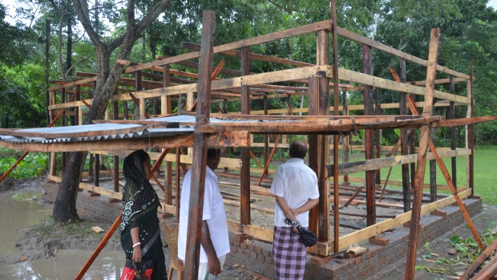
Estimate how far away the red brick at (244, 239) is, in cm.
522.3
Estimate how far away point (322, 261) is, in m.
4.258
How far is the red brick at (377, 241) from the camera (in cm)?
517.6
